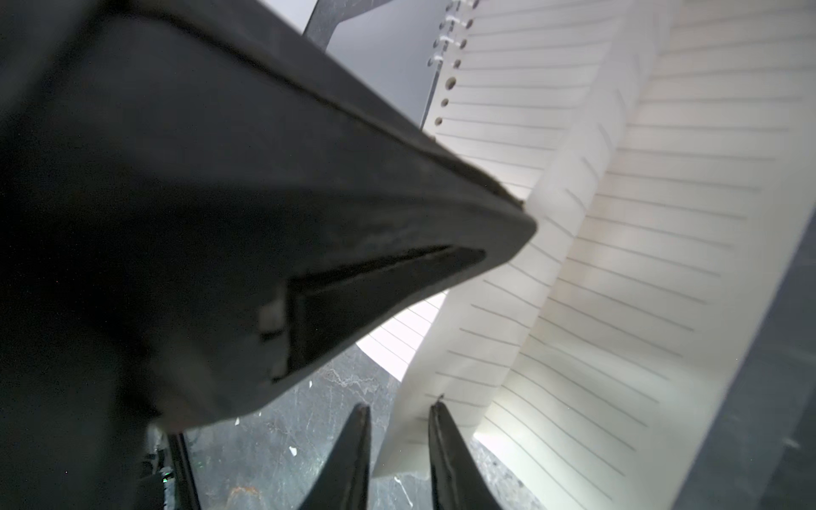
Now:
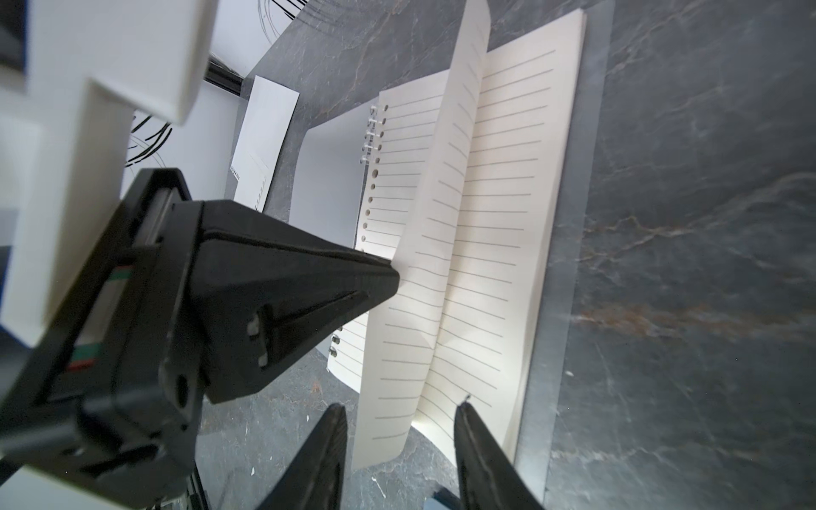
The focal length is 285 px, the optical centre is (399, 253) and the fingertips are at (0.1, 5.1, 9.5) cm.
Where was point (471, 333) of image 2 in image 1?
[612, 340]
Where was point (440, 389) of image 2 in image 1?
[529, 401]
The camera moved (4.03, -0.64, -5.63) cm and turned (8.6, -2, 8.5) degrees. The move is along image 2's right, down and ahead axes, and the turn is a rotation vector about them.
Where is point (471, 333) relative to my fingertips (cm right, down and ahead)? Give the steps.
Same point in image 1: (612, 340)
Lens distortion: small
Corrected for the turn = (612, 340) rotated by (-8.6, 2, -8.5) degrees = (654, 356)
Shift in x = 654 - 471 = 183 px
Pixels from centre = 654 - 399 = 255 px
Depth = (focal length × move right - pixels from centre × move ahead) / shift = (285 × 4.03 - 255 × (-5.63)) / 183 = (1148.55 - (-1435.65)) / 183 = 2584.2 / 183 = 14.1 cm
Right of the camera ≈ 3.6 cm
Down from the camera ≈ 3.7 cm
From the fingertips = (right, down, depth) - fingertips = (3.6, 3.7, 14.1) - (0.1, 5.1, 9.5) = (3.5, -1.4, 4.6) cm
If I closed now, would that point be between the fingertips? no
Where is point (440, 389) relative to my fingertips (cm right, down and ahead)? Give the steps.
Same point in image 1: (529, 401)
Lens distortion: small
Corrected for the turn = (529, 401) rotated by (-8.6, 2, -8.5) degrees = (580, 439)
Shift in x = 580 - 440 = 140 px
Pixels from centre = 580 - 399 = 181 px
Depth = (focal length × move right - pixels from centre × move ahead) / shift = (285 × 4.03 - 181 × (-5.63)) / 140 = (1148.55 - (-1019.03)) / 140 = 2167.58 / 140 = 15.5 cm
Right of the camera ≈ 2.2 cm
Down from the camera ≈ 6.9 cm
From the fingertips = (right, down, depth) - fingertips = (2.2, 6.9, 15.5) - (0.1, 5.1, 9.5) = (2.1, 1.8, 6.0) cm
If I closed now, would that point be between the fingertips? no
